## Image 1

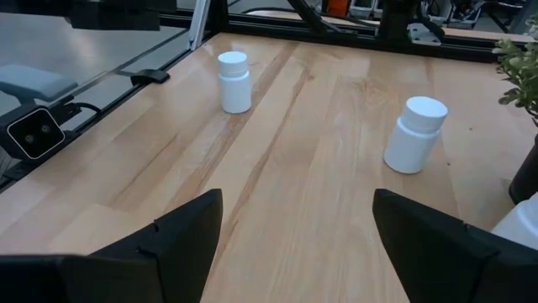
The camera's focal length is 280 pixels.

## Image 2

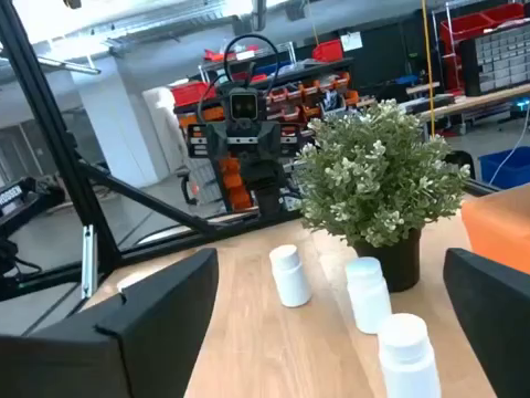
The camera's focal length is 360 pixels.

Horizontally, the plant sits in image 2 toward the right.
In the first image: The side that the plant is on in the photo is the right.
